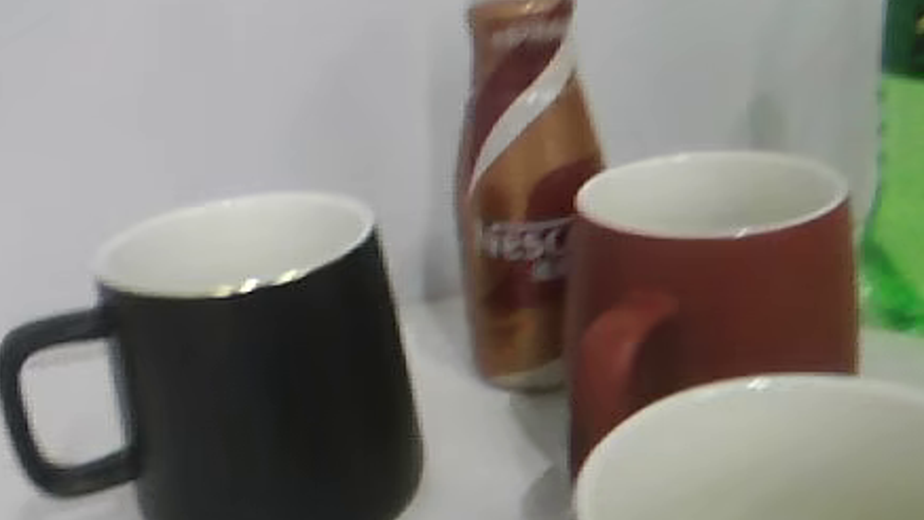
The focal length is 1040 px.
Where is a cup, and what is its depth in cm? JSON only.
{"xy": [244, 311], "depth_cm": 26.8}
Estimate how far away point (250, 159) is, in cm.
43.1
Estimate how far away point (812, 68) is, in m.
0.465
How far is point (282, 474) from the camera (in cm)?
28.8
